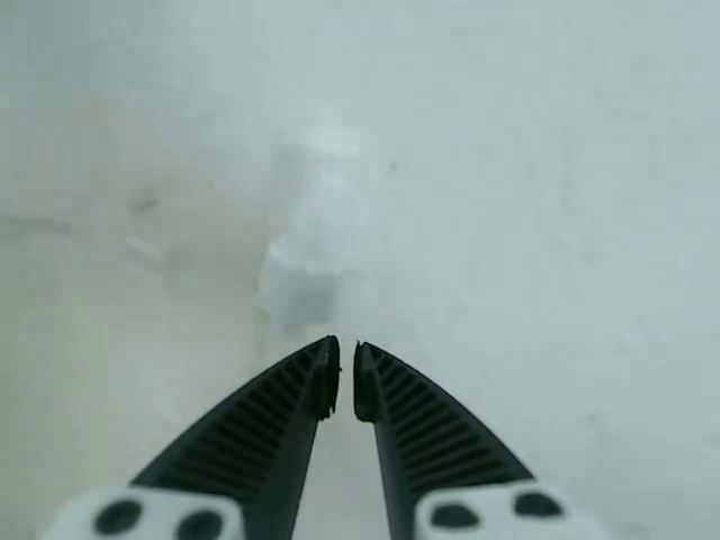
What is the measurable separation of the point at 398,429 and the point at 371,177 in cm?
6.9

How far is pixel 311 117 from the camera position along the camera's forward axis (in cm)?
13.3

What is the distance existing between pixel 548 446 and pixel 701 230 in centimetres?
8.5

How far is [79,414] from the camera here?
187 mm

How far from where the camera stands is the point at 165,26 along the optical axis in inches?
4.94

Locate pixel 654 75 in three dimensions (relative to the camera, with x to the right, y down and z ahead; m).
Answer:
(0.068, -0.047, 0.122)

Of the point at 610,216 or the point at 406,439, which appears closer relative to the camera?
the point at 406,439

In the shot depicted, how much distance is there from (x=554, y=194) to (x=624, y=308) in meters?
0.043

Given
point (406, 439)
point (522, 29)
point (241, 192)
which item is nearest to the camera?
point (406, 439)

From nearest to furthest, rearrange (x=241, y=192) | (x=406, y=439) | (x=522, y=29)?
(x=406, y=439) < (x=522, y=29) < (x=241, y=192)

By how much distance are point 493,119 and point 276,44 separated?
57mm

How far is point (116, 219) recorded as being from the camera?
0.150 m

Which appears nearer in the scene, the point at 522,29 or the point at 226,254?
the point at 522,29

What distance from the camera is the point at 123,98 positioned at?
0.440ft

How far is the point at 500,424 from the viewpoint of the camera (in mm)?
173

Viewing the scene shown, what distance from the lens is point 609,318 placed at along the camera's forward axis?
0.499 ft

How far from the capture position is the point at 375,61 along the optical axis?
0.412 feet

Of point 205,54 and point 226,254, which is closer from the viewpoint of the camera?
point 205,54

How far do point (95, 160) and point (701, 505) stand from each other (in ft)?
0.763

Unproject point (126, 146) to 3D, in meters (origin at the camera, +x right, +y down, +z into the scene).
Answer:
(-0.067, -0.034, 0.140)

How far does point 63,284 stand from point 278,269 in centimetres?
7.0

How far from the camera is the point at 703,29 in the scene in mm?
118

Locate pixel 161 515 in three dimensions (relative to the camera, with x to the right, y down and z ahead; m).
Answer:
(-0.029, 0.034, 0.070)
